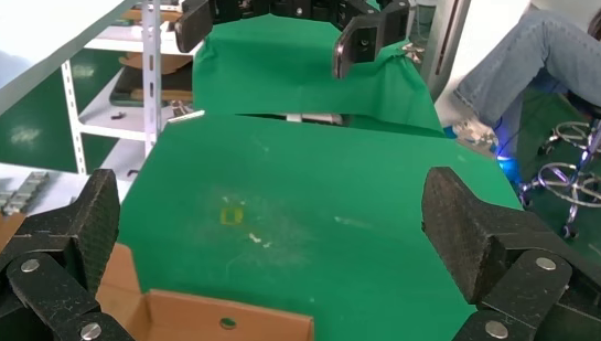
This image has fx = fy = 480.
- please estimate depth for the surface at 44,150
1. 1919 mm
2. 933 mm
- 1
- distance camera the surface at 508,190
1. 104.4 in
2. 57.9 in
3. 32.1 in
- 3
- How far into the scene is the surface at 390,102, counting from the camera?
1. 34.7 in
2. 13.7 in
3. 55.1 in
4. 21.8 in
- 3
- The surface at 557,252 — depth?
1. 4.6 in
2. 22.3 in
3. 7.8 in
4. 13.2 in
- 1
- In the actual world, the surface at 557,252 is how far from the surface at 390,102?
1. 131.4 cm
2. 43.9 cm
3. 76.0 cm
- 1
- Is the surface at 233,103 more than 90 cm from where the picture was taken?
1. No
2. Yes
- 2
